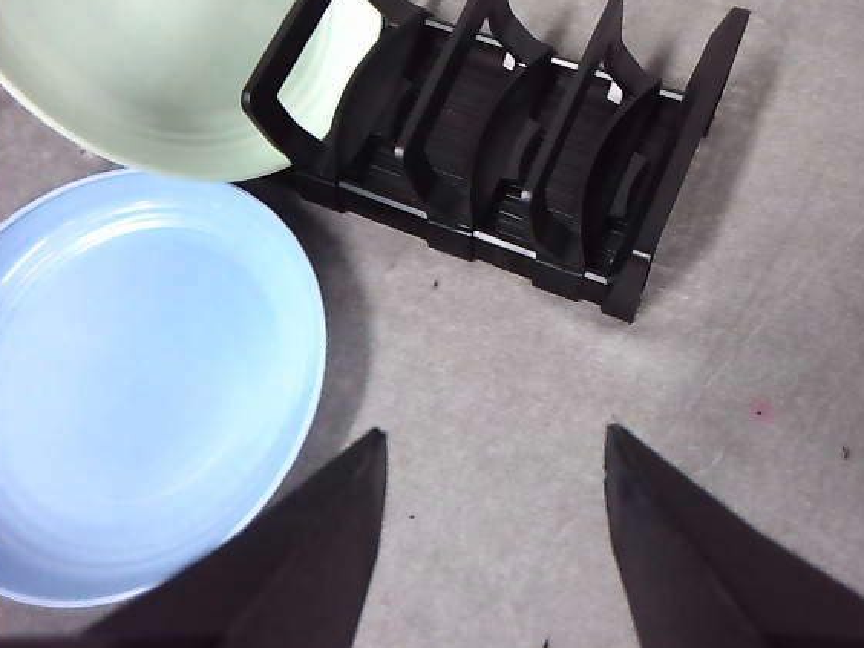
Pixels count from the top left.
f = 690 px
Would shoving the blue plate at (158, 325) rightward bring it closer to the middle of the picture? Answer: yes
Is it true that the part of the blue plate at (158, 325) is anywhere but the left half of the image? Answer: no
